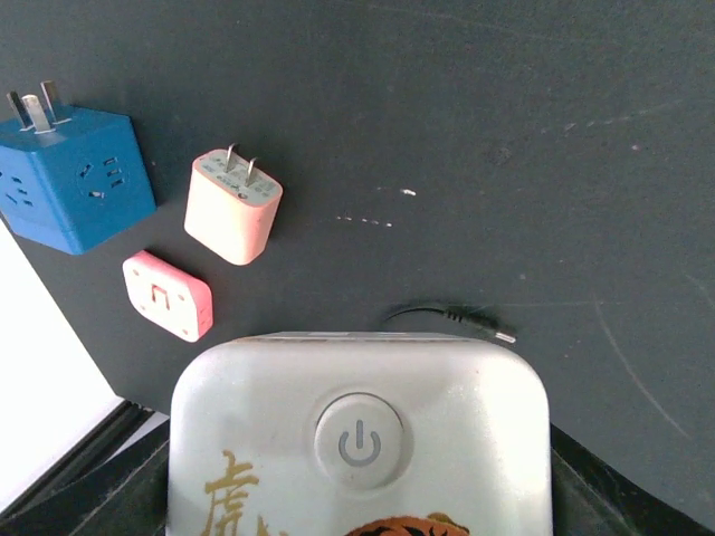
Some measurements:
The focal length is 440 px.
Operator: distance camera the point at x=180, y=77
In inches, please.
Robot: 8.3
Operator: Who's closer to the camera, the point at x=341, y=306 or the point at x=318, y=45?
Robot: point at x=318, y=45
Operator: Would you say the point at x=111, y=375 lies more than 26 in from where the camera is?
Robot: no
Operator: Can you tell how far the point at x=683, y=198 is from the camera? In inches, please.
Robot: 5.8
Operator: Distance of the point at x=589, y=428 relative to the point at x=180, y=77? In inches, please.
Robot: 10.6
